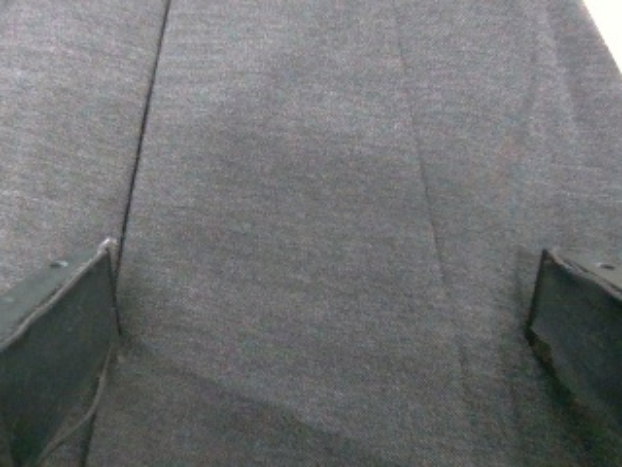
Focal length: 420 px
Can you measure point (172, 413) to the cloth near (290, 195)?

2.2 in

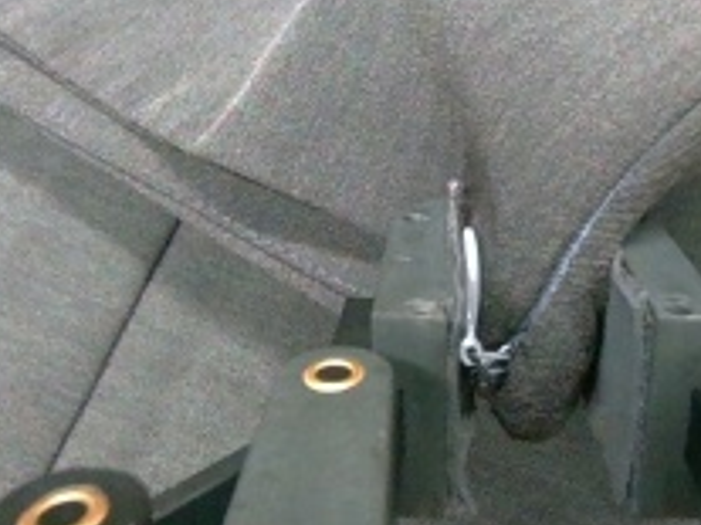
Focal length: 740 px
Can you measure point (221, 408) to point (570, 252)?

2.9 in

